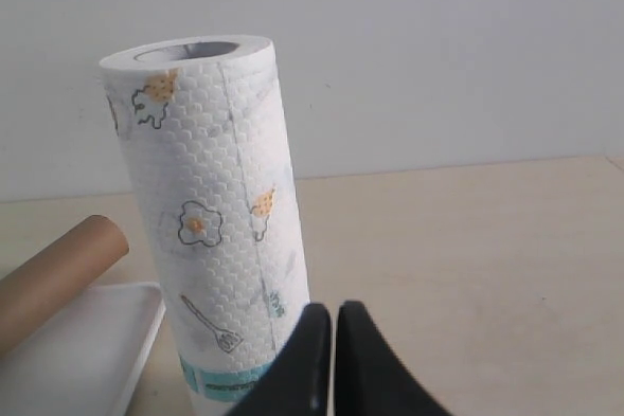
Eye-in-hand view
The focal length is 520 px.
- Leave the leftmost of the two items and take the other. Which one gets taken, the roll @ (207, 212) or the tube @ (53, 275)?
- the roll
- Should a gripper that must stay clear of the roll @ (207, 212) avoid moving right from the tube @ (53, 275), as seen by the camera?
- yes
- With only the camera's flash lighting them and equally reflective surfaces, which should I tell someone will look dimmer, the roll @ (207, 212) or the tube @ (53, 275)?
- the tube
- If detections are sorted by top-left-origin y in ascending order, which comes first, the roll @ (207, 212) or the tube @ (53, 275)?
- the roll
